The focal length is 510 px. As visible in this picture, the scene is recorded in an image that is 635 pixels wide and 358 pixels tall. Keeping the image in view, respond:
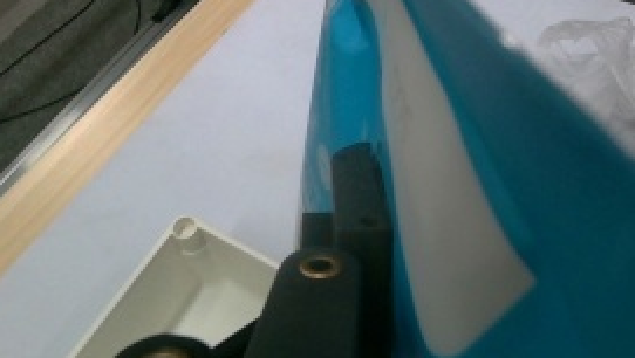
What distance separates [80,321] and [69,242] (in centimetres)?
7.4

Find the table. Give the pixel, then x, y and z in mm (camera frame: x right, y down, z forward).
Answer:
(64, 162), at (-250, -17, 506)

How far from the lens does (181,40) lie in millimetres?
590

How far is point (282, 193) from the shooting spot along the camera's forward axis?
46.8cm

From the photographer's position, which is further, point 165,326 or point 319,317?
point 165,326

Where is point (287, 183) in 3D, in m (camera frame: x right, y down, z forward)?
(-0.028, 0.004, 0.472)

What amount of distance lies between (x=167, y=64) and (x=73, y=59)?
3.548 ft

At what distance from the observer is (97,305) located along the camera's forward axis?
0.423 metres

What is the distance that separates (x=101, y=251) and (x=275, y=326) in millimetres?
427

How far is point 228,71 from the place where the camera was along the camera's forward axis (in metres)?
0.543

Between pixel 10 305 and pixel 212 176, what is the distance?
19.4 centimetres

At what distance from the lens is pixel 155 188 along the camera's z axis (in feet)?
1.555

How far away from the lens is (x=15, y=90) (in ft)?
4.675

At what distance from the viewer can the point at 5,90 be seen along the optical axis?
142.5cm

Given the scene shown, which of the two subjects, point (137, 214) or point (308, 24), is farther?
point (308, 24)

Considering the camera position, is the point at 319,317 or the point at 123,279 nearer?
the point at 319,317

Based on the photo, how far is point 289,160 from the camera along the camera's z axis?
484mm

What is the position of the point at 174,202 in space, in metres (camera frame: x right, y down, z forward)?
(-0.129, 0.021, 0.466)
